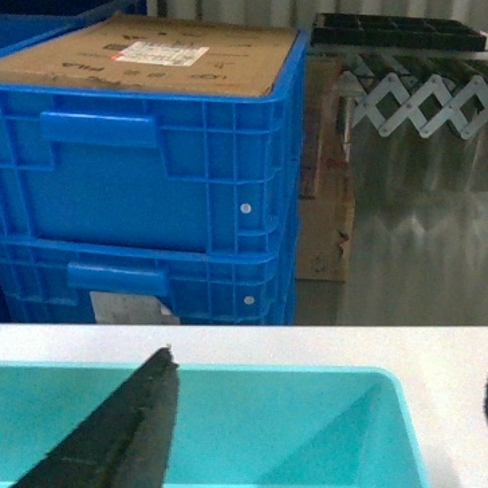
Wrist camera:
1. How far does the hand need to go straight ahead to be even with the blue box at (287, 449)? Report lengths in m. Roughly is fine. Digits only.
0.16
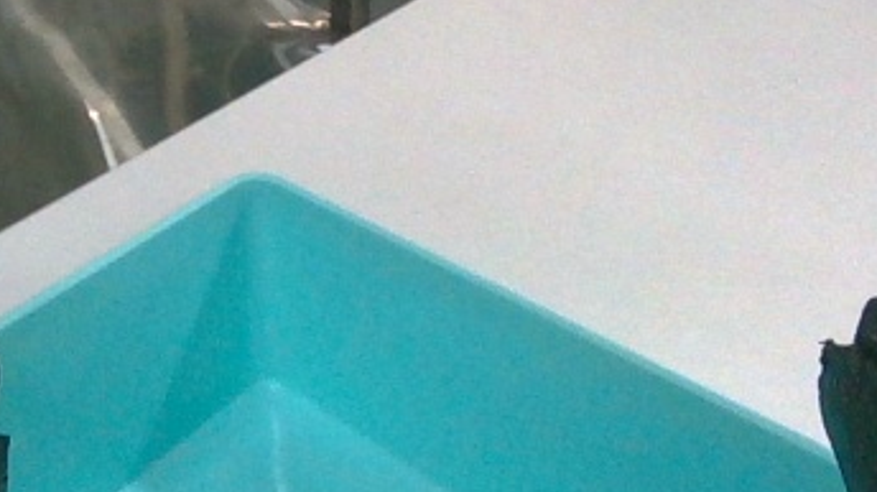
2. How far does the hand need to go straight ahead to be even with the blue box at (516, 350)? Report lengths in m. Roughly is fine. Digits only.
0.18
